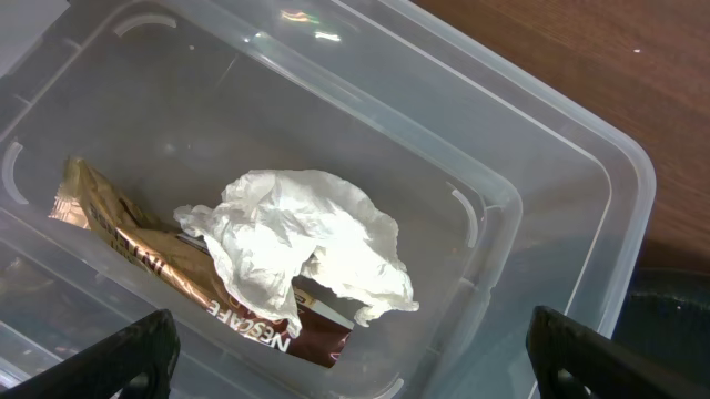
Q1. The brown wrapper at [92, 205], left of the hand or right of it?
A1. left

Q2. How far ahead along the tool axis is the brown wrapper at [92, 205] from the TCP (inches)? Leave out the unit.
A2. 3.7

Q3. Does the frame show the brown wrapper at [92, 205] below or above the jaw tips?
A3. above

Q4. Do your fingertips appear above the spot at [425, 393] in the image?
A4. yes

